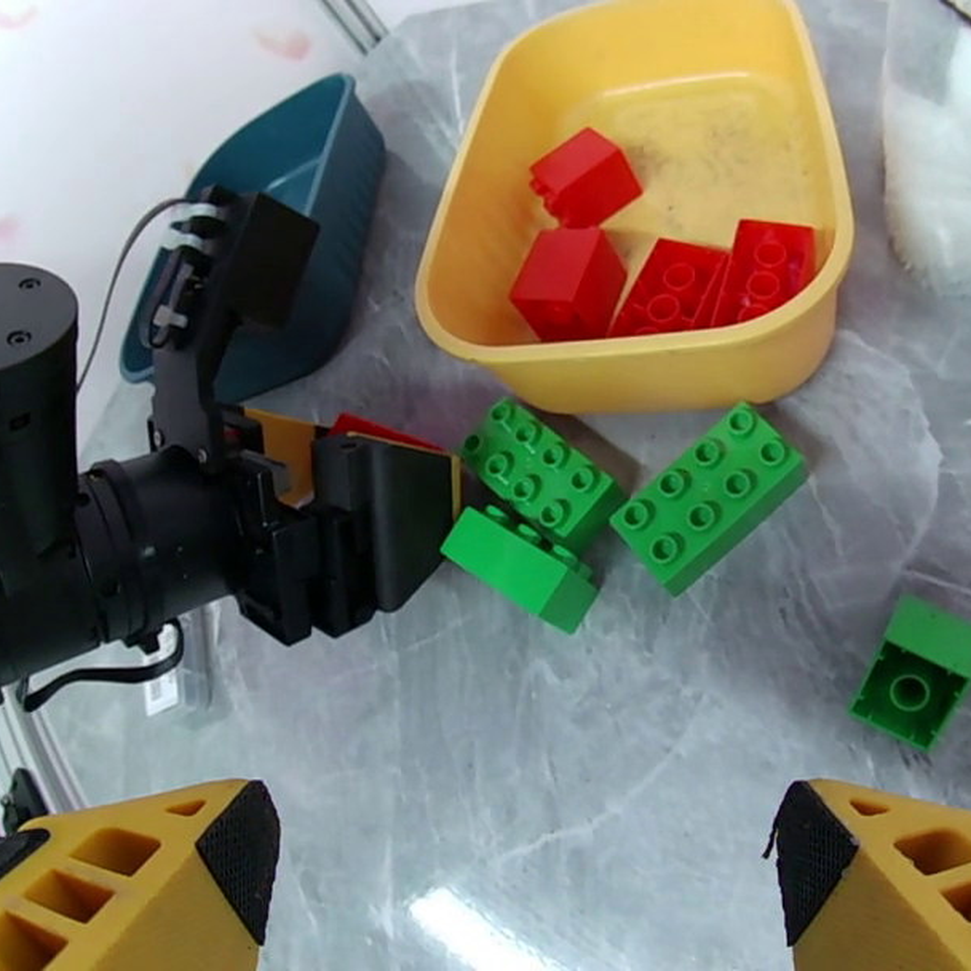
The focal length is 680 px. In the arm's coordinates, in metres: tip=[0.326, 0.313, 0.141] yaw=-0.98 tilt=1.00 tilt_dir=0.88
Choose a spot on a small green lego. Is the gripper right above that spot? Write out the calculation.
Small green lego: at (922, 673)
Going straight down, the gripper lands at: (695, 804)
Error right in the picture ≈ 0.076 m
Error up in the picture ≈ 0.029 m
Picture right, in the arm's axes = (cos(yaw), sin(yaw)) = (cos(-0.98), sin(-0.98)) = (0.557, -0.830)
Picture up, in the arm's axes = (-sin(yaw), cos(yaw)) = (0.830, 0.557)
Move = error right · picture right + error up · picture up = 0.076 · (0.557, -0.830) + 0.029 · (0.830, 0.557) = (0.066, -0.047) m
New position = tip + move = (0.326, 0.313) + (0.066, -0.047) = (0.392, 0.266) m
Length of the move = √(0.066² + (-0.047)²) = 0.081 m
Lined up (within 0.02 m)? 0.081 ≥ 0.02, so no
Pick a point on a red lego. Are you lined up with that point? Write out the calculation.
Red lego: at (585, 179)
Going straight down, the gripper lands at: (695, 804)
Error right in the picture ≈ -0.010 m
Error up in the picture ≈ 0.260 m
Picture right, in the arm's axes = (cos(yaw), sin(yaw)) = (cos(-0.98), sin(-0.98)) = (0.557, -0.830)
Picture up, in the arm's axes = (-sin(yaw), cos(yaw)) = (0.830, 0.557)
Move = error right · picture right + error up · picture up = -0.010 · (0.557, -0.830) + 0.260 · (0.830, 0.557) = (0.210, 0.153) m
New position = tip + move = (0.326, 0.313) + (0.210, 0.153) = (0.536, 0.466) m
Length of the move = √(0.210² + 0.153²) = 0.260 m
Lined up (within 0.02 m)? 0.260 ≥ 0.02, so no
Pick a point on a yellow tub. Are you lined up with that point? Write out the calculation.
Yellow tub: at (709, 88)
Going straight down, the gripper lands at: (695, 804)
Error right in the picture ≈ 0.064 m
Error up in the picture ≈ 0.343 m
Picture right, in the arm's axes = (cos(yaw), sin(yaw)) = (cos(-0.98), sin(-0.98)) = (0.557, -0.830)
Picture up, in the arm's axes = (-sin(yaw), cos(yaw)) = (0.830, 0.557)
Move = error right · picture right + error up · picture up = 0.064 · (0.557, -0.830) + 0.343 · (0.830, 0.557) = (0.320, 0.138) m
New position = tip + move = (0.326, 0.313) + (0.320, 0.138) = (0.646, 0.451) m
Length of the move = √(0.320² + 0.138²) = 0.348 m
Lined up (within 0.02 m)? 0.348 ≥ 0.02, so no
